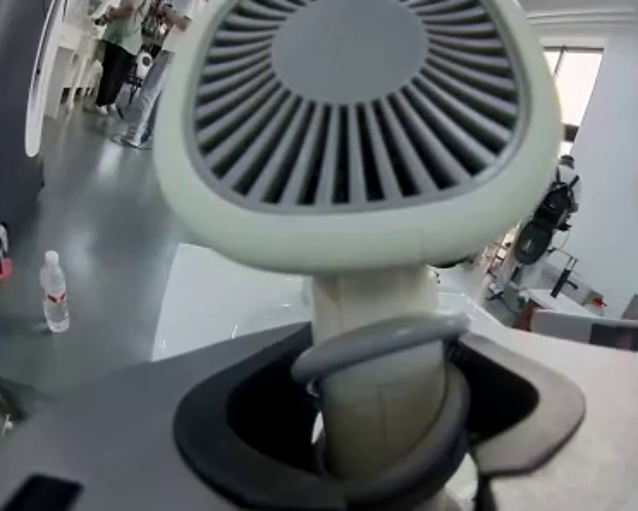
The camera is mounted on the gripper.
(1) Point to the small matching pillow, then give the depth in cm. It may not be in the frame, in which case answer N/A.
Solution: N/A
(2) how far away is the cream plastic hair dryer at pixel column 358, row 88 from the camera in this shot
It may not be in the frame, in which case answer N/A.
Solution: 5.9 centimeters
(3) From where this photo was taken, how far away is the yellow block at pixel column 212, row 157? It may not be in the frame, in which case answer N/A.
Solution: N/A
